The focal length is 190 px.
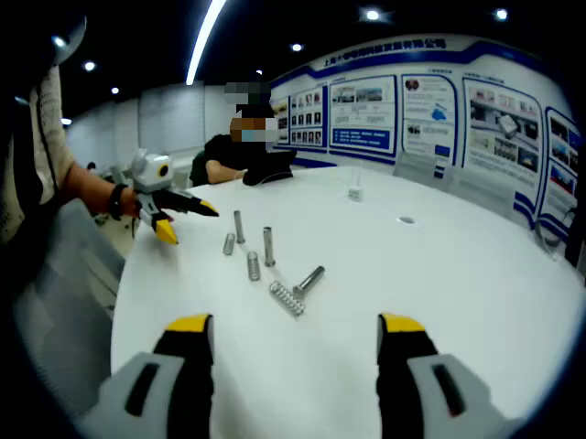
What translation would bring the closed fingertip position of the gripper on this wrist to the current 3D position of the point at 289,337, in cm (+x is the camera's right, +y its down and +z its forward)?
(-1.1, 4.8, 4.0)

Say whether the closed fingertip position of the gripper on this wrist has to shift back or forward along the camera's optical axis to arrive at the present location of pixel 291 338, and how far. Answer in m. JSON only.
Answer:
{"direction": "forward", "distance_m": 0.039}

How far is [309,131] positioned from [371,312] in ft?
11.326

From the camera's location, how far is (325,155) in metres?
3.004

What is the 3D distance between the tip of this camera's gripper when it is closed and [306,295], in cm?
9.7

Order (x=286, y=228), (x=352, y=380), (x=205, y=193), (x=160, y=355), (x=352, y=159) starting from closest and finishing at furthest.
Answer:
1. (x=160, y=355)
2. (x=352, y=380)
3. (x=286, y=228)
4. (x=205, y=193)
5. (x=352, y=159)

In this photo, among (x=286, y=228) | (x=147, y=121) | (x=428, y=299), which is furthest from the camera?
(x=147, y=121)

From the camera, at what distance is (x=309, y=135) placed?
319.7 centimetres

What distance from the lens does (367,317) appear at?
0.602 feet

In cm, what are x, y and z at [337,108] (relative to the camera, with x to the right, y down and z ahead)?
(61.4, -176.1, 246.0)

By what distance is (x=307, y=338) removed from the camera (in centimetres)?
16.4

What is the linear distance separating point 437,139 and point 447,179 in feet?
3.922

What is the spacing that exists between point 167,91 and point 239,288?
4.951 m

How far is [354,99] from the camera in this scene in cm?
214.9

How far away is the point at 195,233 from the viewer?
14.17 inches

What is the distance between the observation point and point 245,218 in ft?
1.408

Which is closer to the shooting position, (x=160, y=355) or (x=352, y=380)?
(x=160, y=355)

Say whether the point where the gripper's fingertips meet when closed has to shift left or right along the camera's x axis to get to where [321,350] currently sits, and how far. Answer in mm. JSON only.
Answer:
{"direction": "right", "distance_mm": 20}

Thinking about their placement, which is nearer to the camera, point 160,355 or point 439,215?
point 160,355

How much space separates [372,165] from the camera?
2.306 m

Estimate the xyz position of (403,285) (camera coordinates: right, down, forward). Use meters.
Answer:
(0.145, 0.082, 0.224)

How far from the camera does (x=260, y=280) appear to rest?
0.800 ft

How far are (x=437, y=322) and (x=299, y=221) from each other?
0.319 metres

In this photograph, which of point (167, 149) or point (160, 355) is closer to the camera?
point (160, 355)

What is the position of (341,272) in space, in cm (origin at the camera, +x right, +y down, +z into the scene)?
(6.2, 6.5, 25.8)

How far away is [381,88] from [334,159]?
1.357 m

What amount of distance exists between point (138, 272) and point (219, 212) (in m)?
0.261
